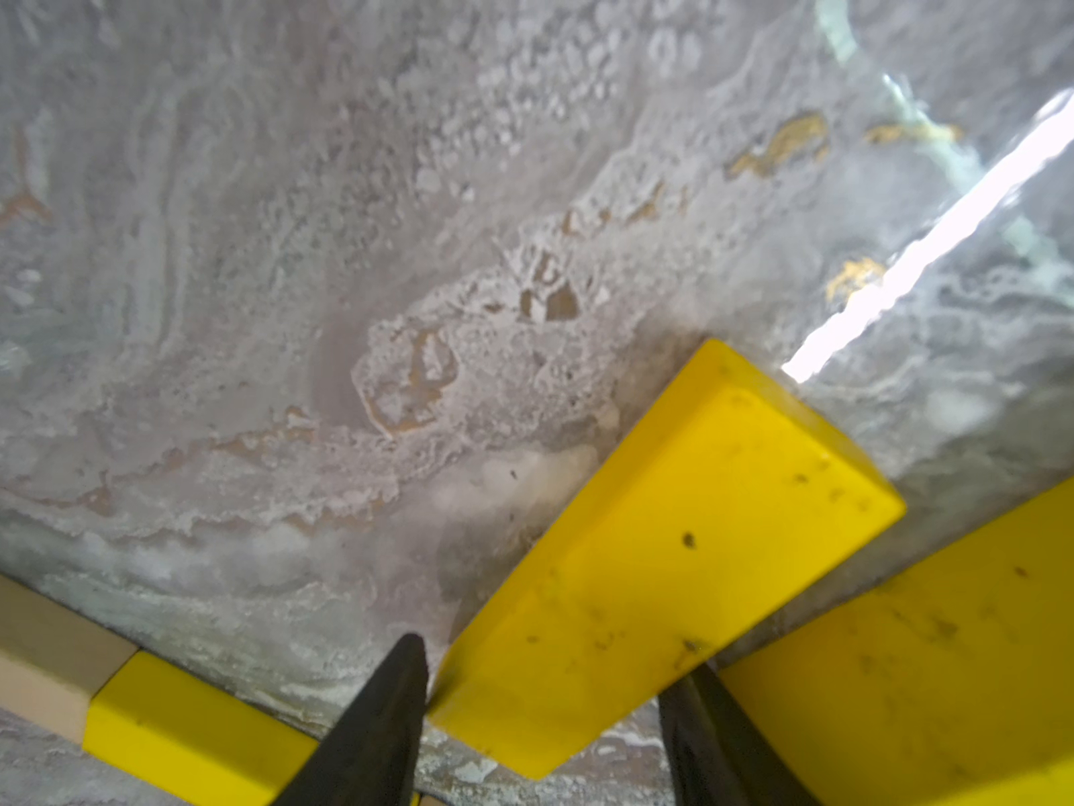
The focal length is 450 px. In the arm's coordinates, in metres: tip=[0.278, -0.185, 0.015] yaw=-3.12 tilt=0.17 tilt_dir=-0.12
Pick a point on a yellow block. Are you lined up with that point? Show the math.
Yellow block: pixel (664, 558)
Spot straight below the gripper: (543, 651)
Error right in the image ≈ 0.020 m
Error up in the image ≈ 0.039 m
Image right, in the arm's axes = (cos(yaw), sin(yaw)) = (cos(-3.12), sin(-3.12)) = (-1.000, -0.022)
Image up, in the arm's axes = (-sin(yaw), cos(yaw)) = (0.022, -1.000)
Move = error right * image right + error up * image up = 0.020 * (-1.000, -0.022) + 0.039 * (0.022, -1.000) = (-0.019, -0.039) m
Goal = tip + move = (0.278, -0.185) + (-0.019, -0.039) = (0.259, -0.224) m
Length of the move = sqrt((-0.019)^2 + (-0.039)^2) = 0.043 m
Lined up (within 0.02 m)? 0.043 >= 0.02, so no
